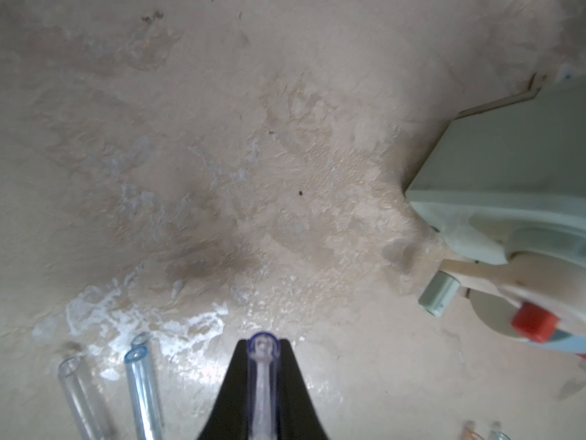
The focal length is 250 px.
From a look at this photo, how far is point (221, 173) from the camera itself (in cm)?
11.0

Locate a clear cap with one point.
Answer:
(262,381)

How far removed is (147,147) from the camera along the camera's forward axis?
9.9 cm

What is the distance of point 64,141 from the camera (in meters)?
0.088

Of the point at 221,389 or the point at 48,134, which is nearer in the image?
the point at 221,389

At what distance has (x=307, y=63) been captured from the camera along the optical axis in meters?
0.119

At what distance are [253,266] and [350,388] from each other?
8.9 centimetres

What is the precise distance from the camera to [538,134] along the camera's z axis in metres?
0.096

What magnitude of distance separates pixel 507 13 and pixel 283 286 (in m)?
0.198

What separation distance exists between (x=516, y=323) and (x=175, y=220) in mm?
133

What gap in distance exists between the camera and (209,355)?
0.117 metres

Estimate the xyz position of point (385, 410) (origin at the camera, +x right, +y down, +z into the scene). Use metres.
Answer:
(0.054, 0.106, 0.156)

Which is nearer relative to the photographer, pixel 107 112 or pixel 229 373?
pixel 229 373

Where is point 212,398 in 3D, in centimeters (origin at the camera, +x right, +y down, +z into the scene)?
(-4.0, 8.2, 11.9)

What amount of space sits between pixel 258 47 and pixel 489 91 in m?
0.140

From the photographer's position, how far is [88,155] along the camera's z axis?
9.2cm

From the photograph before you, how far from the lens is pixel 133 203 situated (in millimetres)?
99
